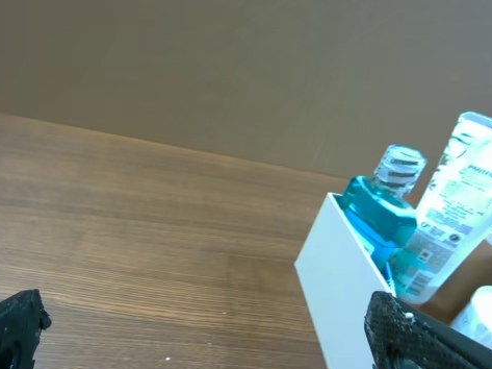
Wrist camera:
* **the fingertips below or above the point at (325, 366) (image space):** above
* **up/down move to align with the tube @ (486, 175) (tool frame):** down 1.8 inches
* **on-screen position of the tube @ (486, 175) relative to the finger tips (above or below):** above
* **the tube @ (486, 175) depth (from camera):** 11.3 inches
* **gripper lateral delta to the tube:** right 9.5 inches
